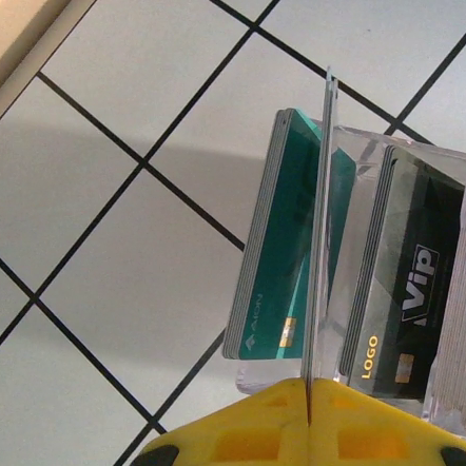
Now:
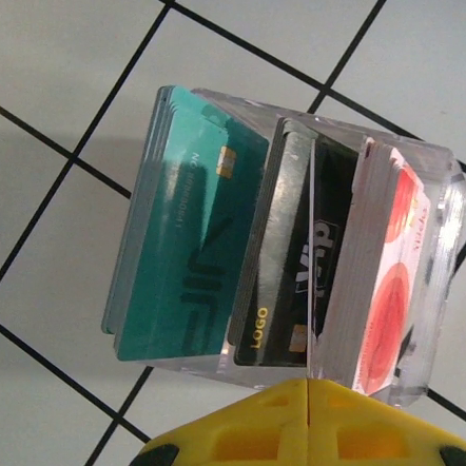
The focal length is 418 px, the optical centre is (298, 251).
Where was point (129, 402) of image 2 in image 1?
[167, 405]
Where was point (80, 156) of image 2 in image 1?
[150, 162]
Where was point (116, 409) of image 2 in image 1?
[152, 412]
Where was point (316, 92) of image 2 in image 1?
[387, 125]
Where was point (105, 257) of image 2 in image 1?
[162, 262]
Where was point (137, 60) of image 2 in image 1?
[216, 76]
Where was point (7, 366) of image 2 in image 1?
[54, 355]
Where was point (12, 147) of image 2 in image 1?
[87, 146]
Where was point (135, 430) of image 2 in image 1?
hidden
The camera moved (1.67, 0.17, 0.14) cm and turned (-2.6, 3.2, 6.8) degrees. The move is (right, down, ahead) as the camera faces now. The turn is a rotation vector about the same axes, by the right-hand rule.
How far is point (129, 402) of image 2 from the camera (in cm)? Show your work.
Match in image 1: (167, 405)
Lens distortion: small
Without the rotation = (167, 405) rotated by (2.6, -3.2, -6.8) degrees = (162, 402)
Disparity in x = 162 - 129 = 33 px
Pixels from centre = 162 - 298 = -136 px
Depth = (focal length * move right - pixels from centre * move ahead) / disparity = (418 * 1.67 - (-136) * 0.14) / 33 = (698.06 - (-19.04)) / 33 = 717.1 / 33 = 21.7 cm
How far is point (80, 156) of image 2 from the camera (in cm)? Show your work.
Match in image 1: (150, 162)
Lens distortion: small
Without the rotation = (150, 162) rotated by (2.6, -3.2, -6.8) degrees = (111, 160)
Disparity in x = 111 - 80 = 31 px
Pixels from centre = 111 - 298 = -187 px
Depth = (focal length * move right - pixels from centre * move ahead) / disparity = (418 * 1.67 - (-187) * 0.14) / 31 = (698.06 - (-26.18)) / 31 = 724.24 / 31 = 23.4 cm
